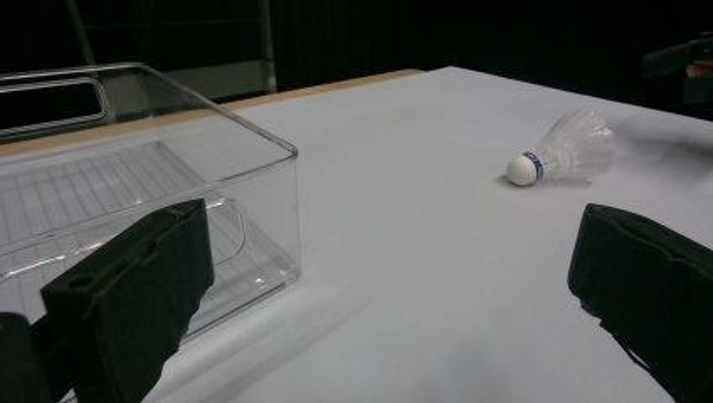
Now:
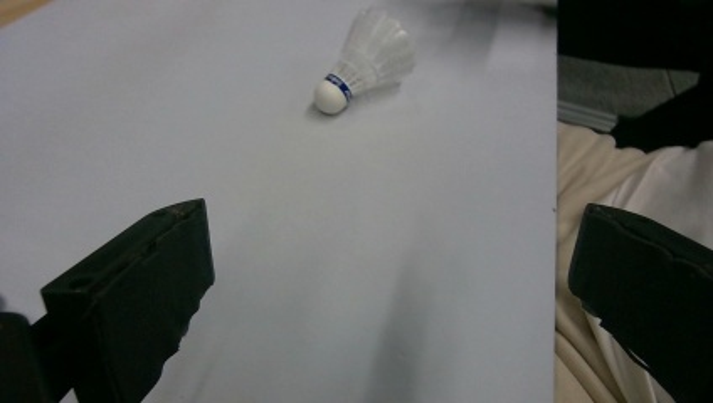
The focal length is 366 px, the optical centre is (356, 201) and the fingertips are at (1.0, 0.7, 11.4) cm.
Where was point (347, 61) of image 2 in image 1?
[546, 144]
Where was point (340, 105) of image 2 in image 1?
[529, 179]
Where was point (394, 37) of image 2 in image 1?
[596, 133]
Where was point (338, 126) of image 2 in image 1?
[521, 195]
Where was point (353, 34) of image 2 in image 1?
[558, 126]
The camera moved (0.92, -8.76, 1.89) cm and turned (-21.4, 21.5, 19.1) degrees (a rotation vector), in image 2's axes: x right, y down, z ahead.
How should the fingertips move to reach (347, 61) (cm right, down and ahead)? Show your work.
Match in image 1: (546, 144)
Lens distortion: small
Without the rotation = (546, 144) rotated by (21.4, -21.5, -19.1) degrees = (358, -39)
Disparity in y = -39 - 61 = -100 px
Pixels from centre = -39 - 201 = -240 px
Depth = (focal length * move down - pixels from centre * move ahead) / disparity = (366 * (-8.76) - (-240) * 1.89) / (-100) = (-3206.16 - (-453.6)) / (-100) = -2752.56 / (-100) = 27.5 cm
Right of the camera = (x - centre x) * depth / focal length = (347 - 356) * 27.5 / 366 = -0.7 cm
Down from the camera = (y - centre y) * depth / focal length = (61 - 201) * 27.5 / 366 = -10.5 cm
From the fingertips = (right, down, depth) - fingertips = (-0.7, -10.5, 27.5) - (1.0, 0.7, 11.4) = (-1.7, -11.2, 16.1) cm
Is that point where the fingertips would close? no
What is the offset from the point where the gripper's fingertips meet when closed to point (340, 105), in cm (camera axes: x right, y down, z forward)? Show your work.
Match in image 1: (529, 179)
Lens distortion: small
Without the rotation = (529, 179) rotated by (21.4, -21.5, -19.1) degrees = (352, 6)
Disparity in y = 6 - 105 = -99 px
Pixels from centre = 6 - 201 = -195 px
Depth = (focal length * move down - pixels from centre * move ahead) / disparity = (366 * (-8.76) - (-195) * 1.89) / (-99) = (-3206.16 - (-368.55)) / (-99) = -2837.61 / (-99) = 28.7 cm
Right of the camera = (x - centre x) * depth / focal length = (340 - 356) * 28.7 / 366 = -1.3 cm
Down from the camera = (y - centre y) * depth / focal length = (105 - 201) * 28.7 / 366 = -7.5 cm
From the fingertips = (right, down, depth) - fingertips = (-1.3, -7.5, 28.7) - (1.0, 0.7, 11.4) = (-2.3, -8.2, 17.3) cm
Is that point where the fingertips would close? no
